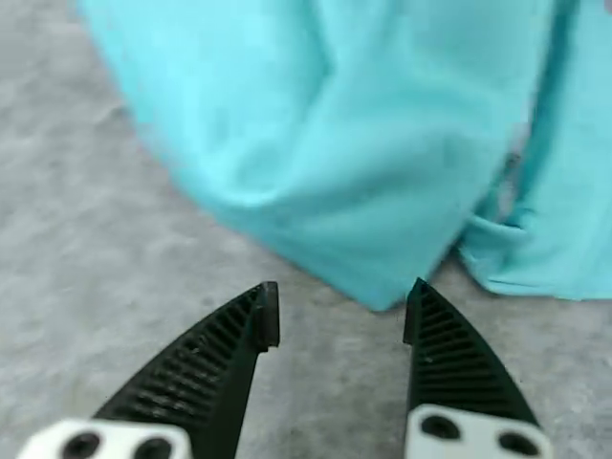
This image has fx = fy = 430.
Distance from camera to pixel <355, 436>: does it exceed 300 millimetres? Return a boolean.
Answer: False
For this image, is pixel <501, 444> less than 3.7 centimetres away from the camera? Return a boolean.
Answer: False
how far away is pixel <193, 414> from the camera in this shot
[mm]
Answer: 82 millimetres
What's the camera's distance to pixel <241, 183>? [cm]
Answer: 12.6 centimetres
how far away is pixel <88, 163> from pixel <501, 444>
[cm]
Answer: 14.1 centimetres
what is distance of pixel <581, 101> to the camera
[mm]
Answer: 164 millimetres
